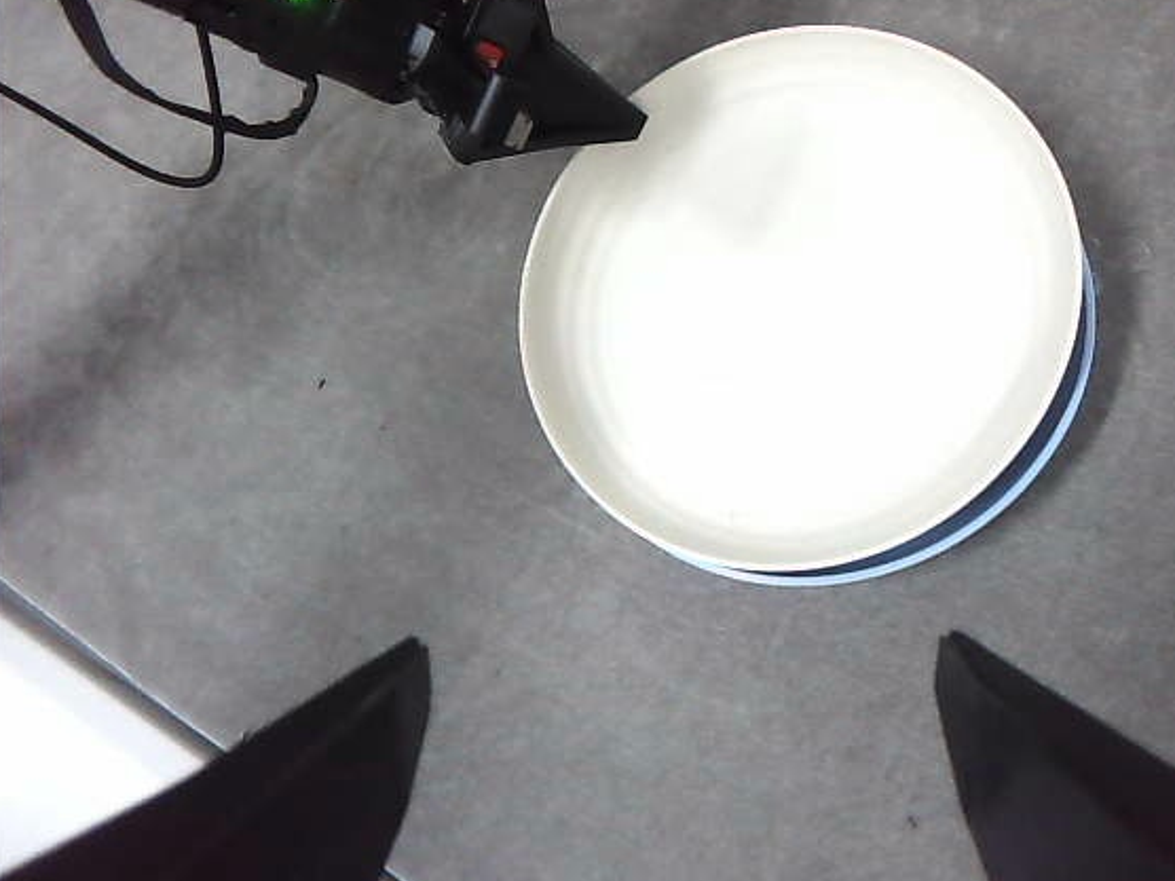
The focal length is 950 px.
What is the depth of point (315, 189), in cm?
48.7
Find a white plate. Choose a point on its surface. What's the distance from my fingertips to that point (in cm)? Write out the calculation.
Where the fingertips would meet: pixel (690, 667), depth ≈ 12.3 cm
White plate: pixel (804, 294), depth ≈ 38.1 cm
Forward = object depth - fingertip depth = 38.1 - 12.3 = 25.8 cm
Right of the fingertips ≈ 4.8 cm
Down from the fingertips ≈ -8.7 cm
Total distance = sqrt(forward^2 + right^2 + down^2) = sqrt(25.8^2 + 4.8^2 + (-8.7)^2) = 27.6 cm
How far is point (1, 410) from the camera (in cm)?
49.8
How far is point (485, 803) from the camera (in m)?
0.357
